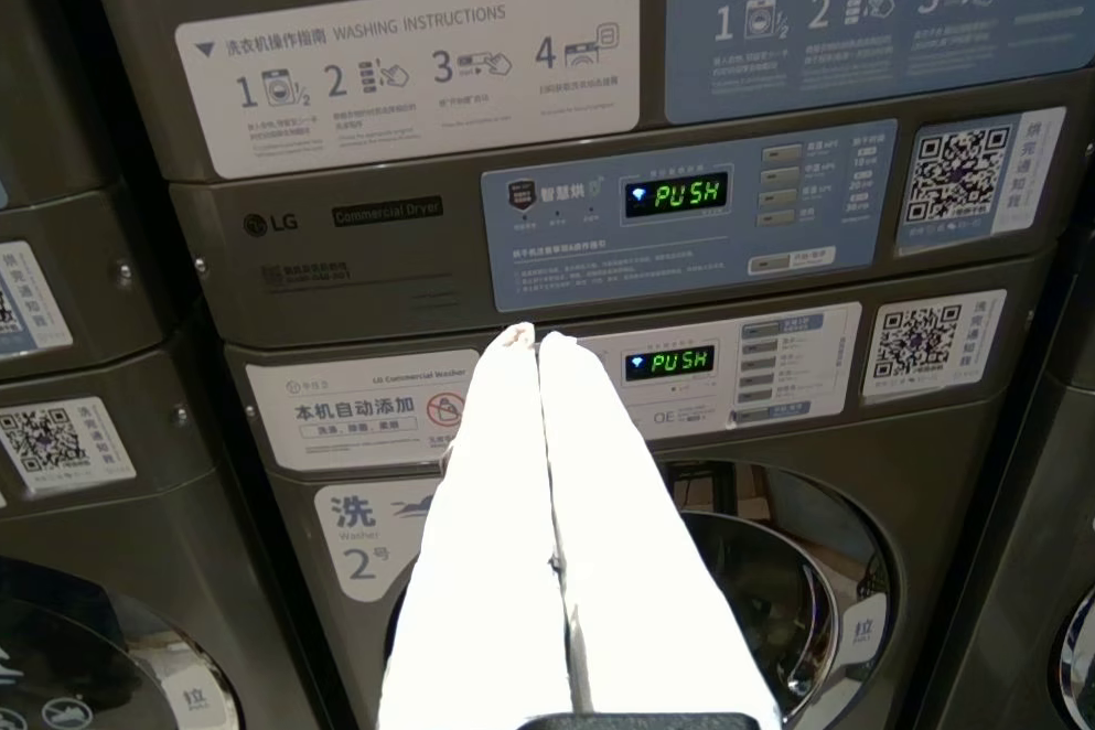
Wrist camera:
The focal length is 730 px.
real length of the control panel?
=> 27.7 centimeters
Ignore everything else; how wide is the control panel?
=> 10.3 centimeters
